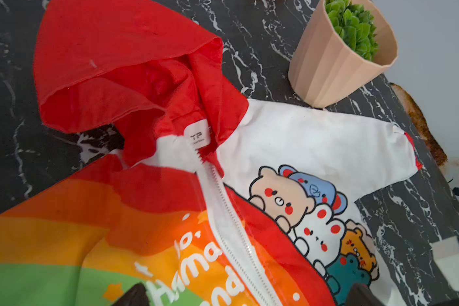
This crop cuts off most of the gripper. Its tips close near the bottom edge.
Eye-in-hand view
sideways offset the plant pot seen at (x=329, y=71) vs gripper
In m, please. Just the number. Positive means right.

+0.114

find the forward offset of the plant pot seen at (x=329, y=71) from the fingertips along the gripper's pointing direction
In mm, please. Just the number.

281

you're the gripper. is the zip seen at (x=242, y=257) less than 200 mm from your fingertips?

Yes

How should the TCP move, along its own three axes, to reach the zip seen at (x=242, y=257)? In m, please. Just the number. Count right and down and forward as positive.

[-0.010, +0.114, +0.128]

